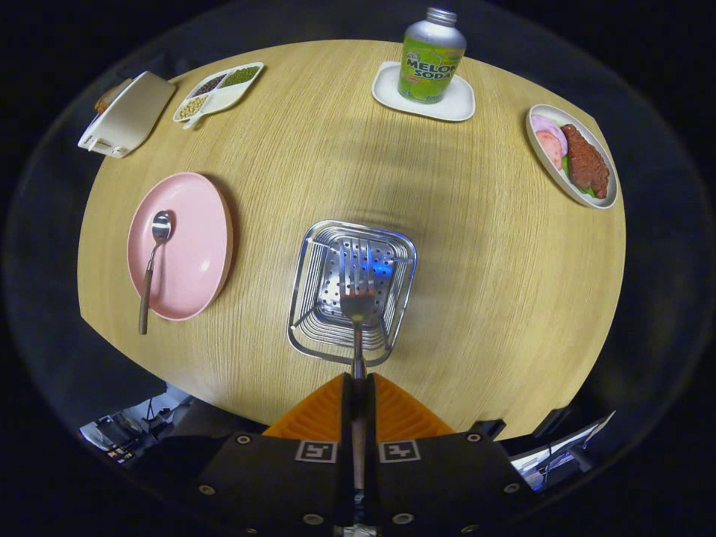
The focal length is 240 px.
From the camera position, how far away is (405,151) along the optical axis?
0.243 meters

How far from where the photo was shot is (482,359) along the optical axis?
24.4cm

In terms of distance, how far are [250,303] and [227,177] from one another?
0.605ft

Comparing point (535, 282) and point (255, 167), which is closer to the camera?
point (535, 282)

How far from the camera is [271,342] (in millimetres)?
264

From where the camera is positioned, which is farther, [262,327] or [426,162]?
[262,327]

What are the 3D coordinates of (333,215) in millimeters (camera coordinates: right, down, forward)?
(-26, -64, 252)

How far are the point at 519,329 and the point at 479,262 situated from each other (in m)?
0.109

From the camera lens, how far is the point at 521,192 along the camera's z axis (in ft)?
0.762

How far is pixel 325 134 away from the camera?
9.81 inches

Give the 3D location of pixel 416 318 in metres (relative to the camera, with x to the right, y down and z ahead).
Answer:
(0.062, 0.060, 0.249)

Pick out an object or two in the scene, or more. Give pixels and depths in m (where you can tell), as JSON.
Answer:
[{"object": "silver cap", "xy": [441, 17]}, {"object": "round wooden table", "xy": [473, 299], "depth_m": 0.243}, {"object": "round pink plate", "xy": [194, 254], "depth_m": 0.260}, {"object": "oval white dish", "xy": [572, 155]}, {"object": "dark handle", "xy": [151, 265], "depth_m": 0.257}, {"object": "metal fork", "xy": [358, 299]}]

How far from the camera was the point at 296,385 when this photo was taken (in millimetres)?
265

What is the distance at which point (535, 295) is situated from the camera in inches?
9.29

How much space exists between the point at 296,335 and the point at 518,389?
12.13 inches

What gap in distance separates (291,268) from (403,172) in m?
0.171

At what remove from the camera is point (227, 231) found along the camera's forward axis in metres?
0.237
